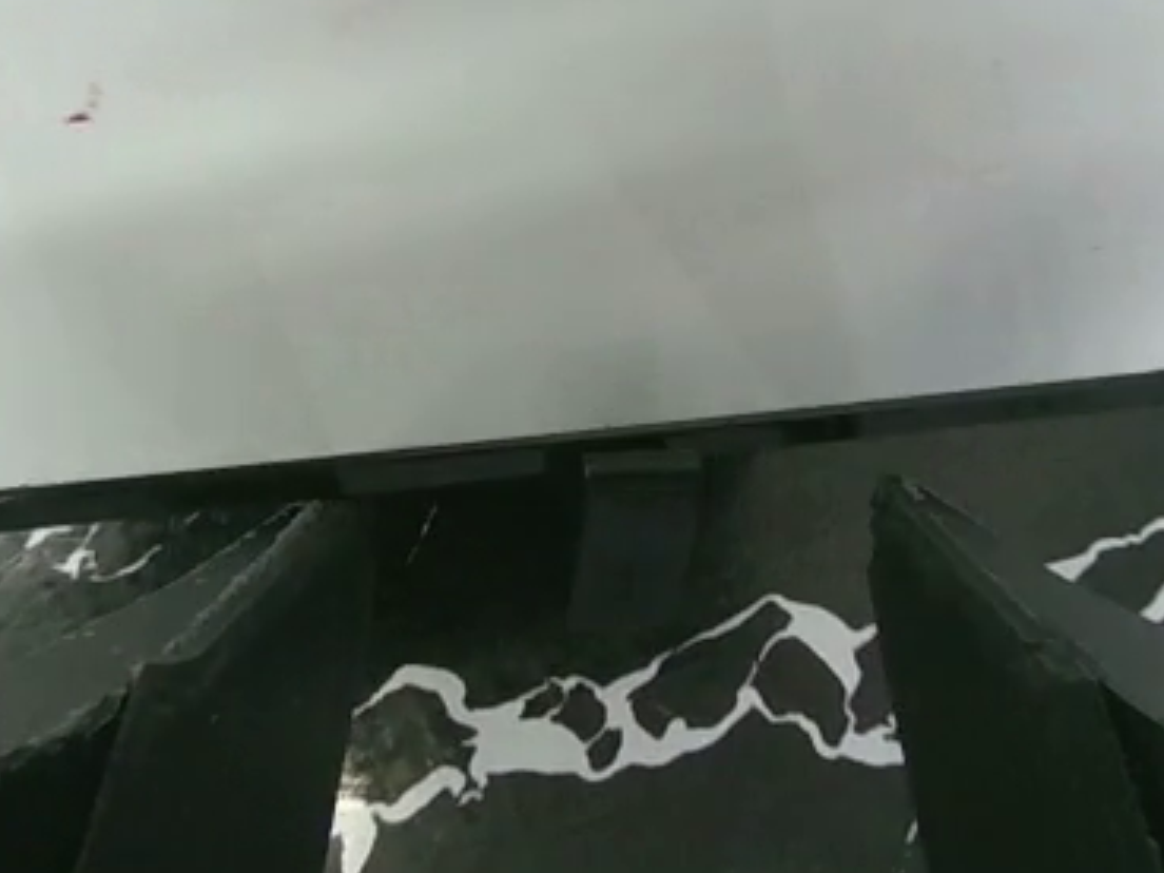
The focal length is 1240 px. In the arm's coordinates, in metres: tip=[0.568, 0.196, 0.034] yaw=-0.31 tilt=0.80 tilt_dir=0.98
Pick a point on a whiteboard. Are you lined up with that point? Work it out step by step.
Whiteboard: at (204, 20)
Where the gripper would land if lowered straight down: (604, 504)
Gap right in the picture ≈ -0.044 m
Gap up in the picture ≈ 0.054 m
Picture right, in the arm's axes = (cos(yaw), sin(yaw)) = (cos(-0.31), sin(-0.31)) = (0.952, -0.305)
Picture up, in the arm's axes = (-sin(yaw), cos(yaw)) = (0.305, 0.952)
Move = gap right × picture right + gap up × picture up = -0.044 × (0.952, -0.305) + 0.054 × (0.305, 0.952) = (-0.025, 0.065) m
Target = tip + move = (0.568, 0.196) + (-0.025, 0.065) = (0.543, 0.261) m
Distance to move = √((-0.025)² + 0.065²) = 0.070 m
Lined up (within 0.02 m)? 0.070 ≥ 0.02, so no
